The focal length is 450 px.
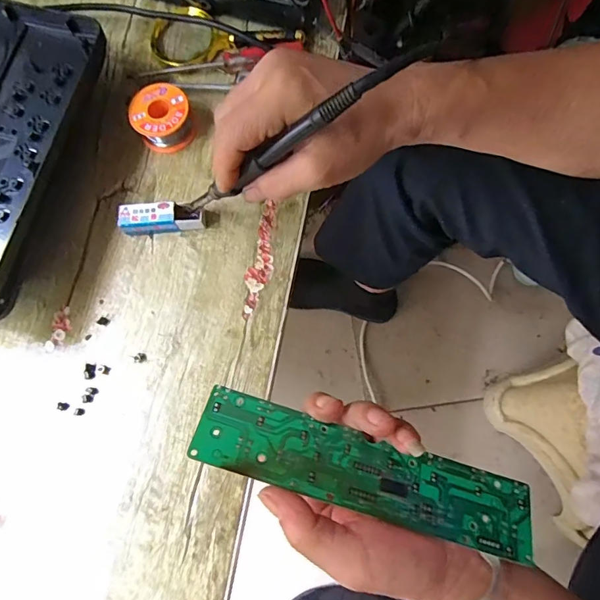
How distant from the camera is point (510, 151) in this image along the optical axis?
1.059 feet

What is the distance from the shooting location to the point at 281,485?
0.844ft

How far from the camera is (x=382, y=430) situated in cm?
25.5

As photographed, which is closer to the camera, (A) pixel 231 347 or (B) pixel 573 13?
(A) pixel 231 347

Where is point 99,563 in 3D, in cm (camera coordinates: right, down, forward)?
(-15.3, 20.0, 34.0)

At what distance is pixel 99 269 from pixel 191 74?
21.2 centimetres

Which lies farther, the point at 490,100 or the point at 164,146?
the point at 164,146

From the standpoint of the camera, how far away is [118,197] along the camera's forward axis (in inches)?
16.29

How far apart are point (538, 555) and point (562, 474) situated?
0.209 meters

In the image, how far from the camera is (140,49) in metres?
0.446

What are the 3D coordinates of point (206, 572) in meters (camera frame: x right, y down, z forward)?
(-0.070, 0.204, 0.335)

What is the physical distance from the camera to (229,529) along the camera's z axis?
1.119ft

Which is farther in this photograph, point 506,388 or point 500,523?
point 506,388

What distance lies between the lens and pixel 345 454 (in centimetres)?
27.3

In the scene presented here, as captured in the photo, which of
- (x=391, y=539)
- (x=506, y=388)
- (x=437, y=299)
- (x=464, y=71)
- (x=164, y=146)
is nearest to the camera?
(x=391, y=539)

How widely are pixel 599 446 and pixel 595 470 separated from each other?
30 mm

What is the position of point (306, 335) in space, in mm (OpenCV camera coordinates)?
(13, 67, 844)

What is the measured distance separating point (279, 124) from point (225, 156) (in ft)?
0.137

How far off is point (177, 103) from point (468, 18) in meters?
0.613

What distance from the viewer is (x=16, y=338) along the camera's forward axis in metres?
0.387

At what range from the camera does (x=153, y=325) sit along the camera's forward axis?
38.2cm

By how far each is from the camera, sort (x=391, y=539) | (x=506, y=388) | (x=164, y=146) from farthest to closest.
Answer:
(x=506, y=388)
(x=164, y=146)
(x=391, y=539)

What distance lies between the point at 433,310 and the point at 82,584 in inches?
27.16
